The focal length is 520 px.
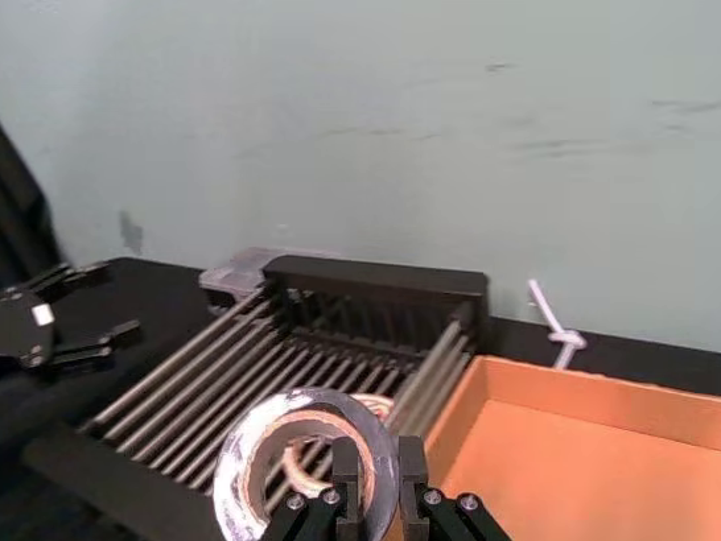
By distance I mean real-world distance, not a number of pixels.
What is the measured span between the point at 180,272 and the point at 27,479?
375mm

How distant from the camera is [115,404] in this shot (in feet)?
1.181

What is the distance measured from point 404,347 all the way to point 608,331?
0.172 meters

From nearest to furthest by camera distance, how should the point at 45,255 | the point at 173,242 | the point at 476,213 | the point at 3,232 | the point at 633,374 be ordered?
1. the point at 633,374
2. the point at 476,213
3. the point at 173,242
4. the point at 3,232
5. the point at 45,255

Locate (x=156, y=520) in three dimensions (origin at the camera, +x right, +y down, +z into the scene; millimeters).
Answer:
(-99, 121, 244)

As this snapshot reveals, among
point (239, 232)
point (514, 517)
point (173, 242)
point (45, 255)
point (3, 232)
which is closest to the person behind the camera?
point (514, 517)

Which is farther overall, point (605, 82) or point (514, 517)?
point (605, 82)

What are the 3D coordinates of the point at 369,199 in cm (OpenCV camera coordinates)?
(0.8, -6.9, 51.7)

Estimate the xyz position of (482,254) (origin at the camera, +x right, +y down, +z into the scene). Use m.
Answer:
(0.111, -0.015, 0.473)

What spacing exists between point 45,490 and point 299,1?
18.08 inches

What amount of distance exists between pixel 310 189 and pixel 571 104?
10.88 inches

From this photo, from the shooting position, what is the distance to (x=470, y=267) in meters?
0.486

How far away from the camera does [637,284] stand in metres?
0.404

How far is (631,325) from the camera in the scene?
1.385 ft

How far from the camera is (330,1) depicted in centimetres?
43.9

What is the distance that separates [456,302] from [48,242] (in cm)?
94.8

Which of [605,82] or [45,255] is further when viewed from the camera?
[45,255]

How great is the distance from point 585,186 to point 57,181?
2.782 ft

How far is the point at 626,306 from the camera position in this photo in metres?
0.417

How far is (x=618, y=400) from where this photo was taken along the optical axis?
1.083 ft

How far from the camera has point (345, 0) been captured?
432 mm

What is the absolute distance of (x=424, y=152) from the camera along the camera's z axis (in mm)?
456

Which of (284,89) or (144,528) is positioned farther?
(284,89)
